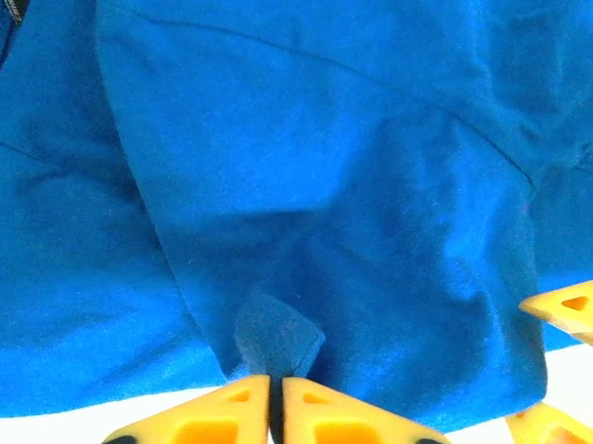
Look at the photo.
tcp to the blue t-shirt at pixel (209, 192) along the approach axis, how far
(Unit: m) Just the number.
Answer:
0.060
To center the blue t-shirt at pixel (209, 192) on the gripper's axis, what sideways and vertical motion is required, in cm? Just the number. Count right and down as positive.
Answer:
[-2.3, -3.0]
